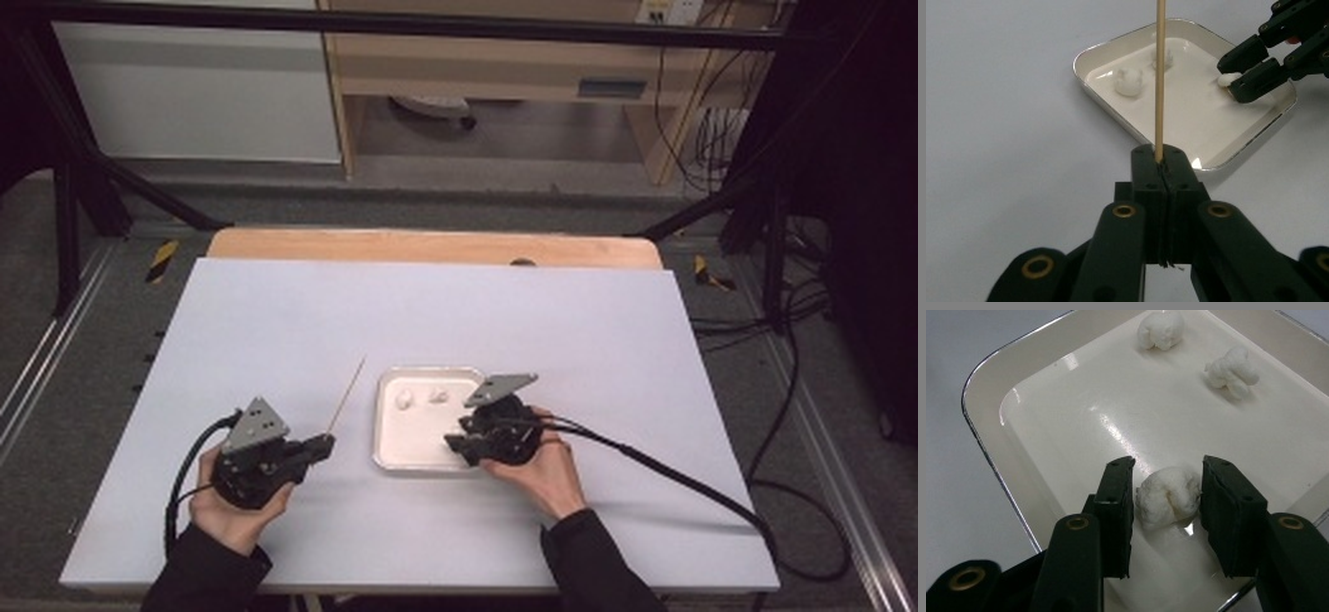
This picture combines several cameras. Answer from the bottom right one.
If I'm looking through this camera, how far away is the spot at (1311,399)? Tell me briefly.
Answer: Looks like 4.9 inches.
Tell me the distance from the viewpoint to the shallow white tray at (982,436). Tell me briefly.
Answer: Close to 4.8 inches.
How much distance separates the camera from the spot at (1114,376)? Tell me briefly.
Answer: Roughly 5.8 inches from the viewpoint.
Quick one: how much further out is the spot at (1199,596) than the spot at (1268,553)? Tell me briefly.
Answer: Estimated 1.2 inches.
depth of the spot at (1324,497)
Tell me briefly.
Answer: Somewhere near 3.7 inches.
